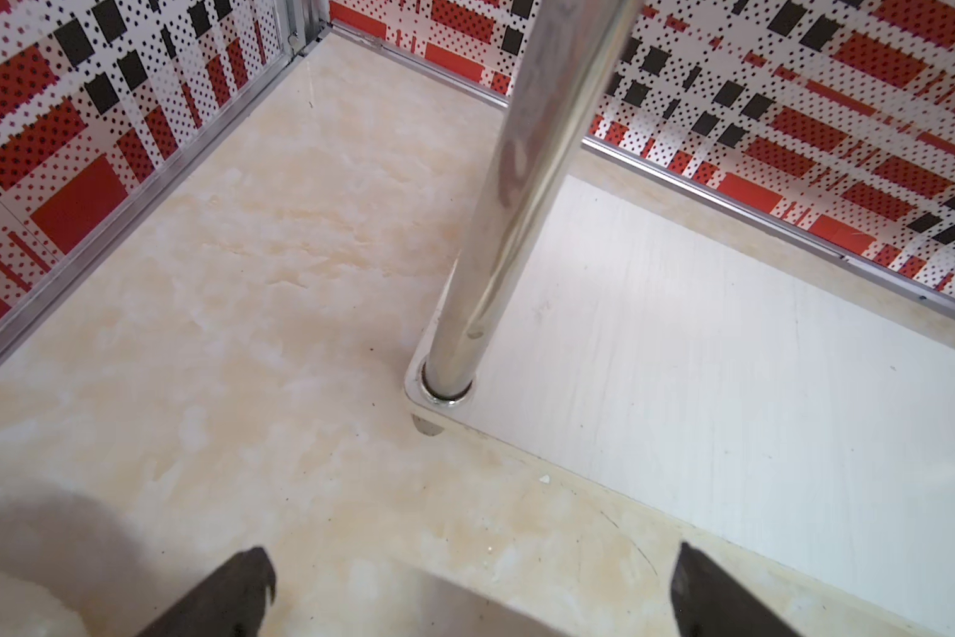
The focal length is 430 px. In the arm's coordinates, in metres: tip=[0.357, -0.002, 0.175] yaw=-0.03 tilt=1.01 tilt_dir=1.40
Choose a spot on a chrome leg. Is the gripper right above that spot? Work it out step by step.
Chrome leg: pixel (591, 4)
Going straight down, the gripper lands at: (400, 584)
Offset right in the image ≈ 0.005 m
Offset up in the image ≈ 0.074 m
Image right, in the arm's axes = (cos(yaw), sin(yaw)) = (cos(-0.03), sin(-0.03)) = (1.000, -0.030)
Image up, in the arm's axes = (-sin(yaw), cos(yaw)) = (0.030, 1.000)
Move = offset right × image right + offset up × image up = 0.005 × (1.000, -0.030) + 0.074 × (0.030, 1.000) = (0.007, 0.074) m
Target = tip + move = (0.357, -0.002) + (0.007, 0.074) = (0.364, 0.072) m
Length of the move = √(0.007² + 0.074²) = 0.074 m
Lined up (within 0.02 m)? 0.074 ≥ 0.02, so no
